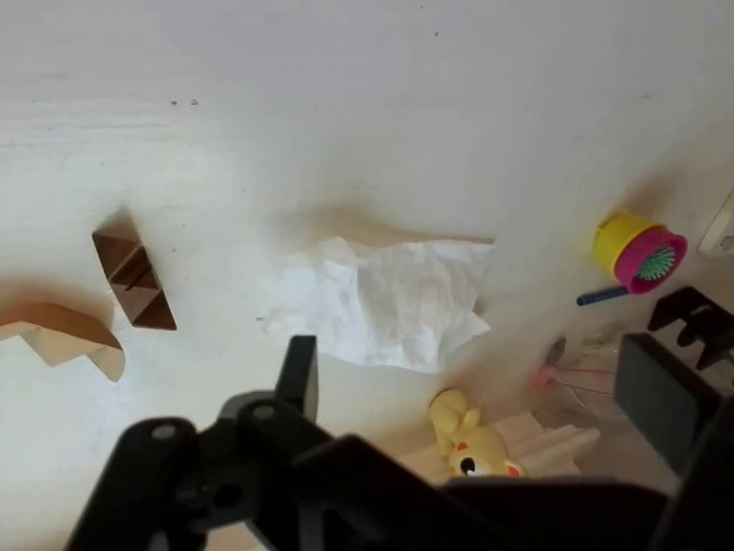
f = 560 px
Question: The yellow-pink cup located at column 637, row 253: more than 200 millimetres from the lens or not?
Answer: Yes

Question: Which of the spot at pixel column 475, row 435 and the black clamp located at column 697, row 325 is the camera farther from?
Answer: The black clamp located at column 697, row 325

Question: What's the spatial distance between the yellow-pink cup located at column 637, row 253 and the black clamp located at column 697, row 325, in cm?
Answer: 23 centimetres

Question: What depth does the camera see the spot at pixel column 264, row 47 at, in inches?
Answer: 10 inches

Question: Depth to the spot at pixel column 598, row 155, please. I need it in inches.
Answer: 17 inches

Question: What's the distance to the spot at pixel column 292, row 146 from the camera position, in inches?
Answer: 12 inches

